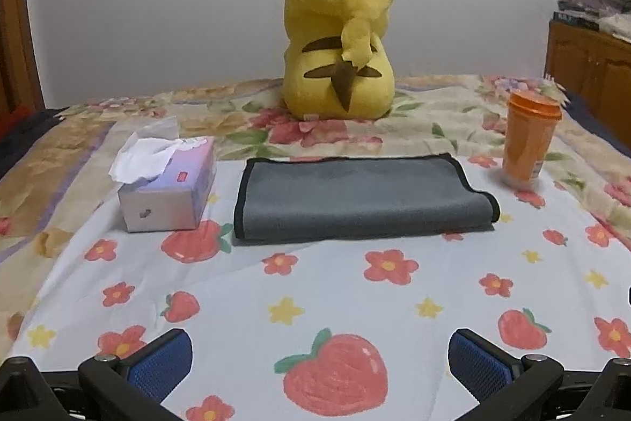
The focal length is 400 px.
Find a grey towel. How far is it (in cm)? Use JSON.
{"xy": [362, 197], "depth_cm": 46.9}
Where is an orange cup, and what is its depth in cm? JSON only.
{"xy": [529, 143], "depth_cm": 48.6}
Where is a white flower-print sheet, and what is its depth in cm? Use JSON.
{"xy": [346, 298], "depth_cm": 35.1}
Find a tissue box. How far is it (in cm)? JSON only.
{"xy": [169, 186], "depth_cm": 40.9}
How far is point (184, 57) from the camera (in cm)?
156.5
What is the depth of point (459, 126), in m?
0.77
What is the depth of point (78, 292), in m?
0.34
